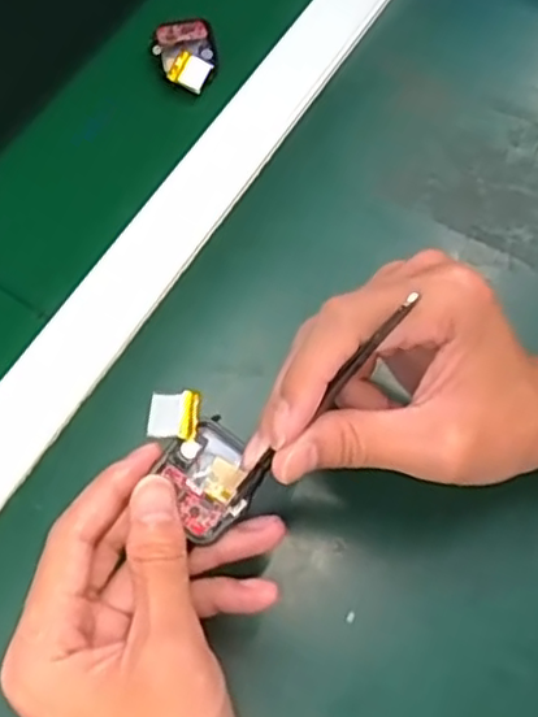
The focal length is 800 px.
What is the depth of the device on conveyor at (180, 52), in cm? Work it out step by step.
Edges: (195, 18), (195, 96)
True size ≈ 4.8 cm
Size in pixels = 96 - 18 = 78 px
Depth = focal length * true size / size in pixels = 800 * 4.8 / 78 = 49.2 cm
